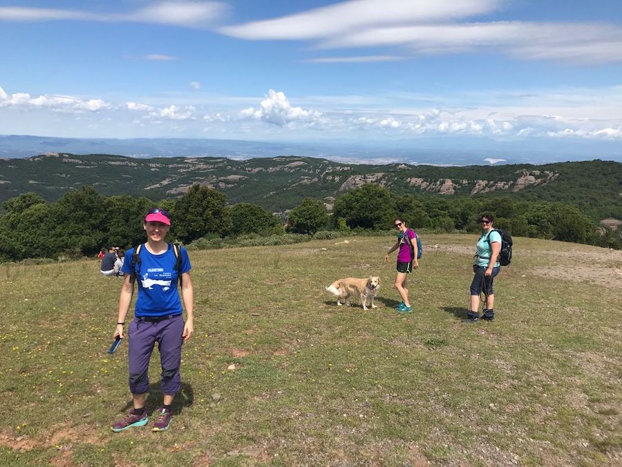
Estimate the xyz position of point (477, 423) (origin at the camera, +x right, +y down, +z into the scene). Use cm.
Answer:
(272, 310, 573)

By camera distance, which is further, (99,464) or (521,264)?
(521,264)

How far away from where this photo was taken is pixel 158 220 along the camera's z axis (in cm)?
487

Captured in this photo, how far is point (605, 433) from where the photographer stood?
548cm

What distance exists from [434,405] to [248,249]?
26.9m

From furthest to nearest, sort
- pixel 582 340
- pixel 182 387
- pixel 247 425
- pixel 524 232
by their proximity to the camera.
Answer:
pixel 524 232, pixel 582 340, pixel 182 387, pixel 247 425

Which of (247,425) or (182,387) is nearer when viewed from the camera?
(247,425)

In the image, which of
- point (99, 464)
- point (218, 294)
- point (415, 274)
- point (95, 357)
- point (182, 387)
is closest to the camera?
point (99, 464)

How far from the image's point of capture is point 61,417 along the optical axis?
560cm

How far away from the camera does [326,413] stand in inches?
231

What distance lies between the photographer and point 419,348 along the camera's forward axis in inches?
345

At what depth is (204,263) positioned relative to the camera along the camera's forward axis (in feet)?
73.2

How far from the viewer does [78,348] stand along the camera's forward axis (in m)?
8.36

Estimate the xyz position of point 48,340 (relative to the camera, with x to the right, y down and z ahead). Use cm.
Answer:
(-657, 268, 877)

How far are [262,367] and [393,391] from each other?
276 cm

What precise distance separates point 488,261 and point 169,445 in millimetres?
9011

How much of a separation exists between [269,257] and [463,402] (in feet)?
65.0

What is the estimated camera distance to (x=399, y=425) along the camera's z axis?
5.59 metres

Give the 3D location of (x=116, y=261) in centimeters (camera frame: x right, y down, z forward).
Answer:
(-964, 140, 1734)

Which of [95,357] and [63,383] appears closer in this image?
[63,383]

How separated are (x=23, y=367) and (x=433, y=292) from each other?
13398 mm

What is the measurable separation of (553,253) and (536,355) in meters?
22.6

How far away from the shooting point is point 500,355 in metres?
8.38
